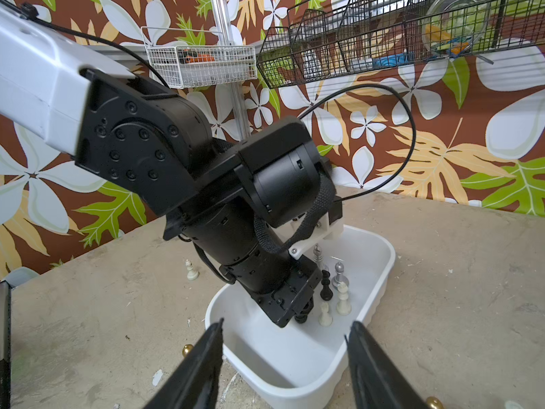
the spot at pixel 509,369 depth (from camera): 0.220 m
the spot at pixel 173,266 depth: 0.475 m
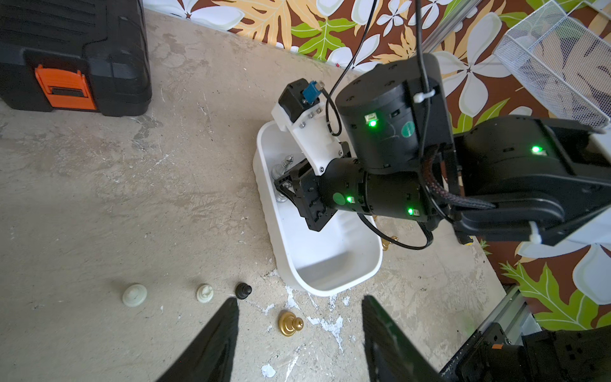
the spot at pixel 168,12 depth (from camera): 0.435 m
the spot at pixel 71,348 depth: 0.188 m
